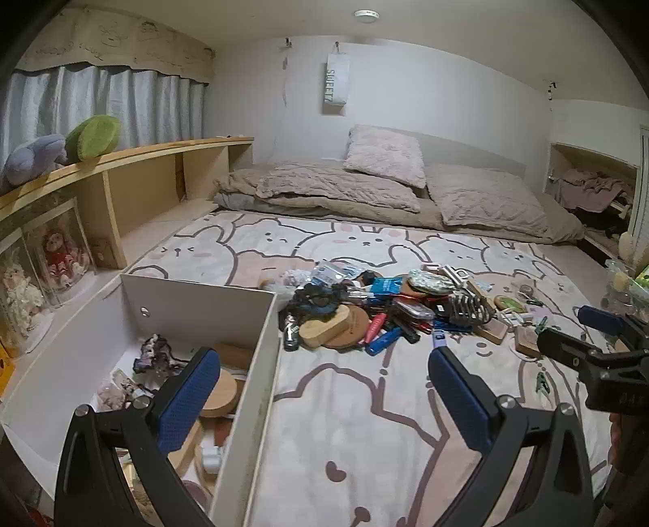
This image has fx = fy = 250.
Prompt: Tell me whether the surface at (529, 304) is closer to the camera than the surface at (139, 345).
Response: no

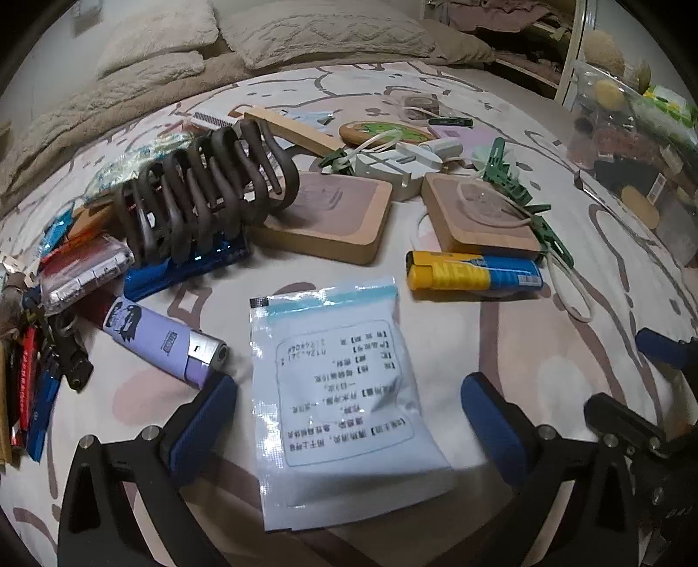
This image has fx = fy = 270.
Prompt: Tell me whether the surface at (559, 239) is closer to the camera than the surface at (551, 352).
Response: no

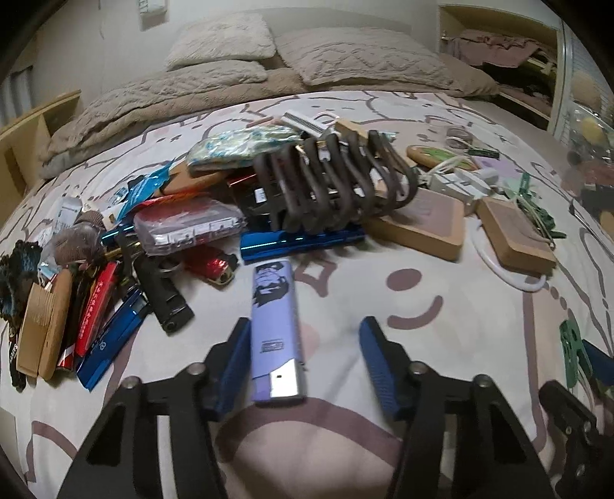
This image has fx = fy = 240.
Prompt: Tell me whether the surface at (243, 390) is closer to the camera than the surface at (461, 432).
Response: no

